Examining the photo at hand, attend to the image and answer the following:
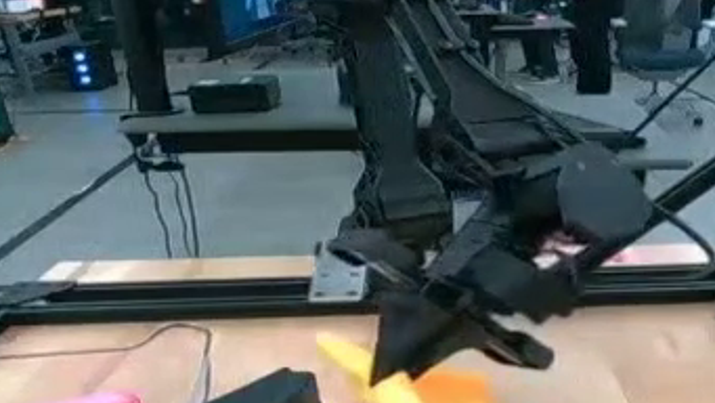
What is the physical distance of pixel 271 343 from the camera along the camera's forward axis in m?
0.65

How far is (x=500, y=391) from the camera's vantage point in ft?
1.77

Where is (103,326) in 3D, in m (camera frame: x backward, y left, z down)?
(-0.700, 0.247, 0.125)

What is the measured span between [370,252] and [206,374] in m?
0.22

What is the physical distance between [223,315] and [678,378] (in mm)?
435

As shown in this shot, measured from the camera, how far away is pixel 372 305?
27.00 inches

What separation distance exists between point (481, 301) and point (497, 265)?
0.03m

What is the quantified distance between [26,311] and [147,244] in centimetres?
205.3

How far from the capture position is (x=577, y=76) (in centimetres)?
341.2

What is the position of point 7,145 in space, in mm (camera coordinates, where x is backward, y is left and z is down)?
(-4169, 1938, -293)

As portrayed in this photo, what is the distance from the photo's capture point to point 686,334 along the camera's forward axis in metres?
0.59

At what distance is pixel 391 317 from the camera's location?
0.46 m

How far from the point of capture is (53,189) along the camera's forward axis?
3431 millimetres

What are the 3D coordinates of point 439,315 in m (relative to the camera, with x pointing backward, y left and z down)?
(-0.437, -0.054, 0.075)

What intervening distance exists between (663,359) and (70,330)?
22.19 inches

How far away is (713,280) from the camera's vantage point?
651mm

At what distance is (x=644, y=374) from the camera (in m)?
0.54
